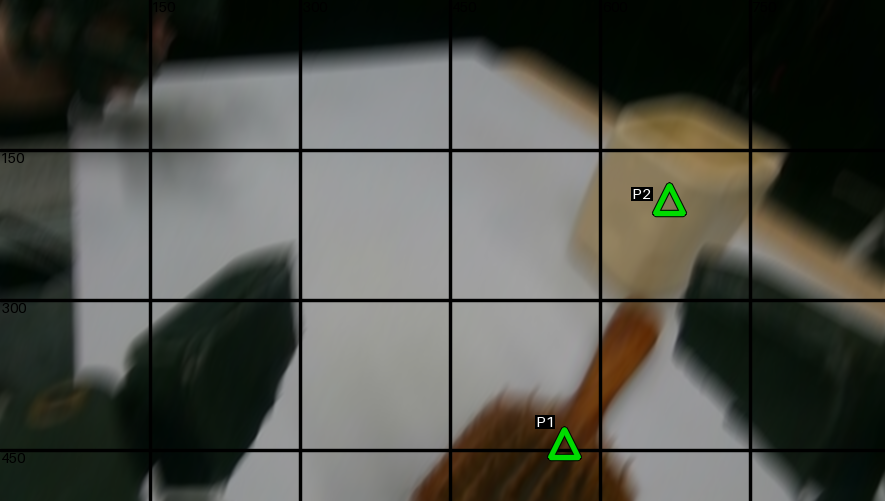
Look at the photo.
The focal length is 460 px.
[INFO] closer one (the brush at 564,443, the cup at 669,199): the brush
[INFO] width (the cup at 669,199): 104 mm
